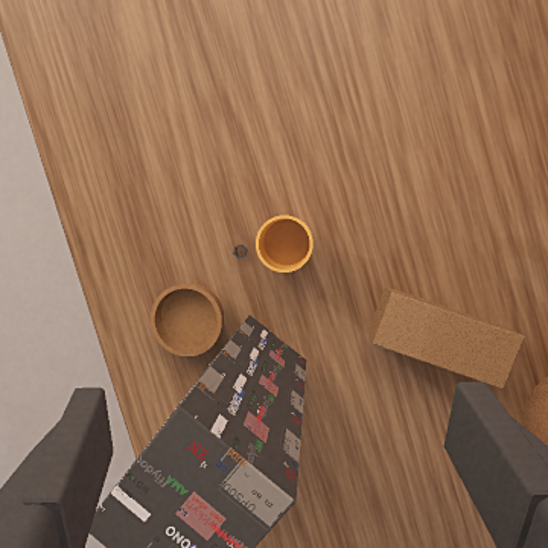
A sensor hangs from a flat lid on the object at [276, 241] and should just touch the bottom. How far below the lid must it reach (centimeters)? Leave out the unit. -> 3.5
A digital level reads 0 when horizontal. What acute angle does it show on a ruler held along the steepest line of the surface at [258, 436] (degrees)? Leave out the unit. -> 90
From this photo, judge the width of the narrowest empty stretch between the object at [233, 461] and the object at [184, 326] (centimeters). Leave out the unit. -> 0.7
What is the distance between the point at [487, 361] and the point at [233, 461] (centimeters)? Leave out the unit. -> 22.0
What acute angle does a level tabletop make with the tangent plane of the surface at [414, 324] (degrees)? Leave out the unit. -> 0
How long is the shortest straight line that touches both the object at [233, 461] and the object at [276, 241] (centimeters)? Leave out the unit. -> 4.4
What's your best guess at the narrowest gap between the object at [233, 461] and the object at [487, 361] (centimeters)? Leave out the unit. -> 5.0
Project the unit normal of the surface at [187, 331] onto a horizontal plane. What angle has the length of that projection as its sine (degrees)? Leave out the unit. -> 0
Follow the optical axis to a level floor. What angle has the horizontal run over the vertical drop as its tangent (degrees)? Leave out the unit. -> 7
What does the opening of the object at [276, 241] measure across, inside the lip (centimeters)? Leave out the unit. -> 3.5
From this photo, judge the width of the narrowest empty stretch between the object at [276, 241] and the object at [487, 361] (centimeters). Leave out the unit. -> 6.0
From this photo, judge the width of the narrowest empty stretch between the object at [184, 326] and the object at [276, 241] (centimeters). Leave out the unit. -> 4.9
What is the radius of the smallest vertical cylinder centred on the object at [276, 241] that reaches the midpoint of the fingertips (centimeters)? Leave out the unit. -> 3.8
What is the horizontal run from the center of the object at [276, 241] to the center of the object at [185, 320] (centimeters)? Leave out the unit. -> 9.6
